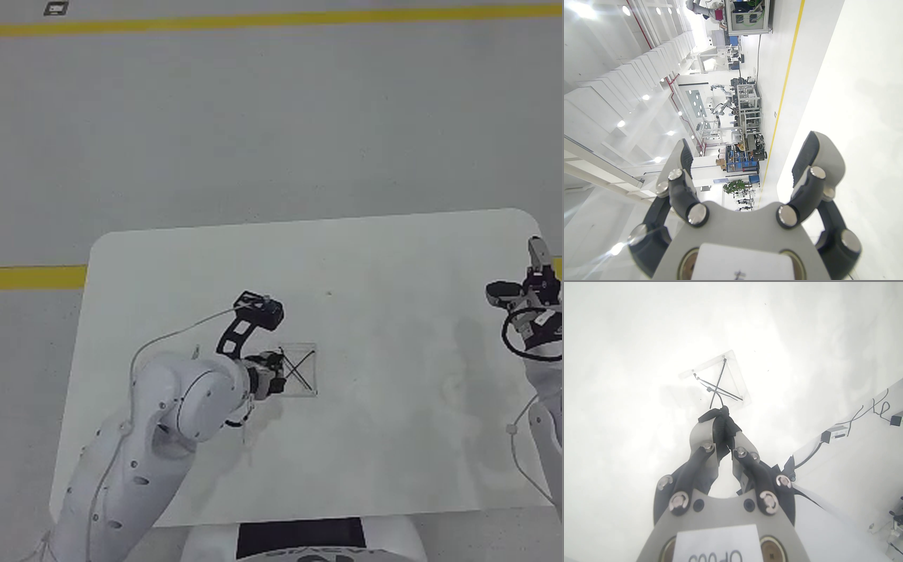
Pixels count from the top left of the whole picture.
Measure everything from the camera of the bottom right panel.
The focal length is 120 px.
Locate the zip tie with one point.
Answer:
[721,372]

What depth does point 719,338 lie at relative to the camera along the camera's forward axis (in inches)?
8.22

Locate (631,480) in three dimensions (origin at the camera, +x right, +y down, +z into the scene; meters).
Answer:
(-0.188, 0.118, 0.232)

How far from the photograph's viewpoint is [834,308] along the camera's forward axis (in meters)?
0.247

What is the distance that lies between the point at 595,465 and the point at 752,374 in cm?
33.5

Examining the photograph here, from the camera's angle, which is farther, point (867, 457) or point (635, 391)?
point (867, 457)

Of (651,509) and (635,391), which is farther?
(651,509)

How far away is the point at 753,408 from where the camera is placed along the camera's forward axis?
0.848 ft

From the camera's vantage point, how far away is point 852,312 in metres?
0.259

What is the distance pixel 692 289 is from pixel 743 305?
0.086 meters

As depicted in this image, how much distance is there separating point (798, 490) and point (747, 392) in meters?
0.369

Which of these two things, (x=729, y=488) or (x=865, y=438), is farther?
(x=865, y=438)

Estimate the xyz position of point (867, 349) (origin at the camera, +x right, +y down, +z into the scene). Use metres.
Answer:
(0.351, -0.177, 0.294)

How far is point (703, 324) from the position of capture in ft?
0.648

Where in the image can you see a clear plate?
(737, 373)

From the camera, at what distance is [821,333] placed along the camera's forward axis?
9.96 inches

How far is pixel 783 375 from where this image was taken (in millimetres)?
257

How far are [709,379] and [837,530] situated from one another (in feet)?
1.249

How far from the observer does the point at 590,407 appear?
18.8 cm
